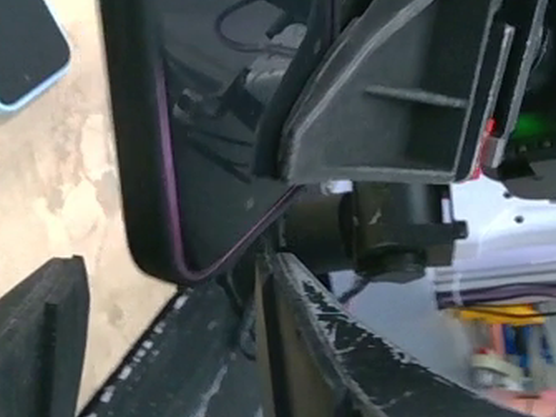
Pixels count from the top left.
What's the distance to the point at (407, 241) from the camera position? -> About 51.0 cm.
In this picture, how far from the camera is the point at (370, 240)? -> Around 52.7 cm.
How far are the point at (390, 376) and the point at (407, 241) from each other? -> 43.1 cm
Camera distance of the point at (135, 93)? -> Around 12.1 cm.
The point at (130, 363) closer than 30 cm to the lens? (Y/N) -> N
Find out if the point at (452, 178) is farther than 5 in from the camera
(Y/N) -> Y
